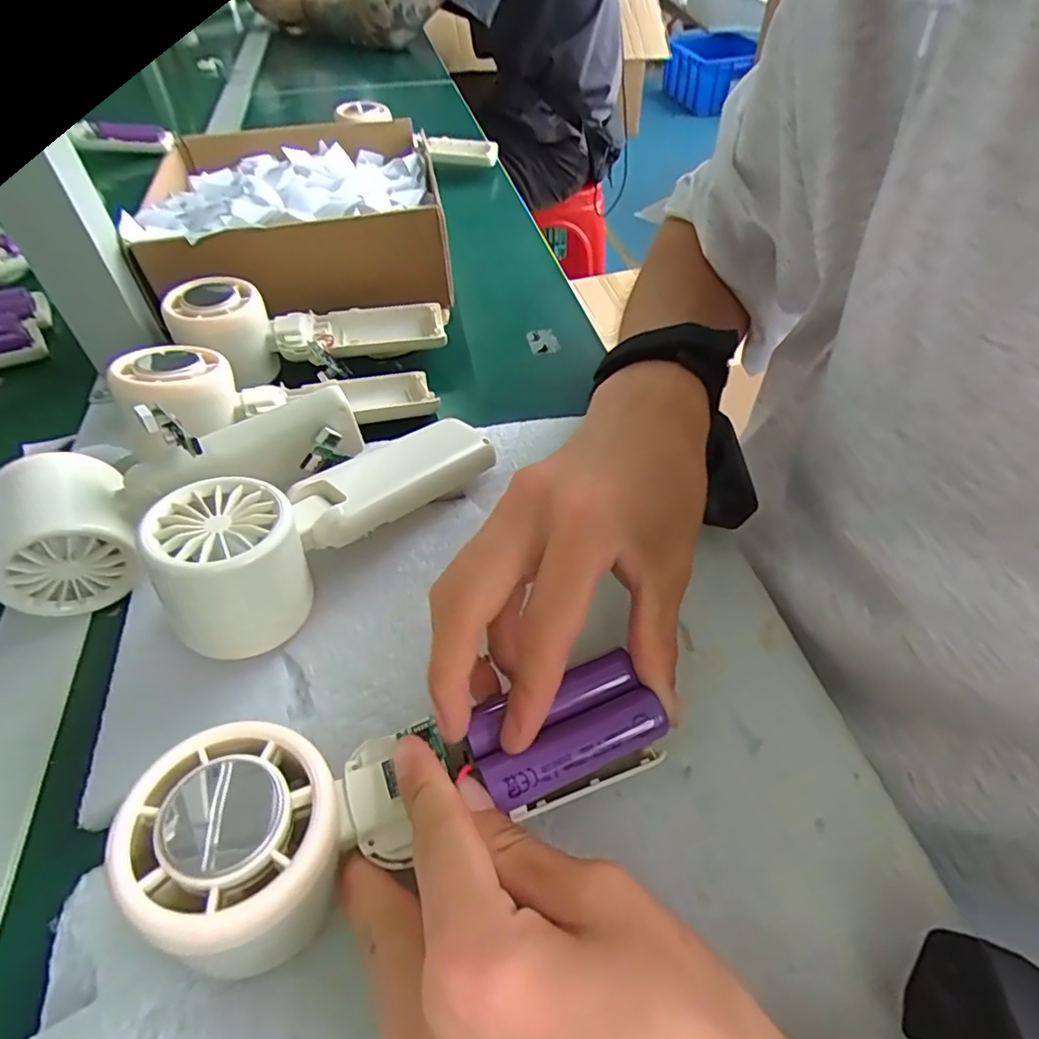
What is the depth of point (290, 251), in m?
0.434
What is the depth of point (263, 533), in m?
0.246
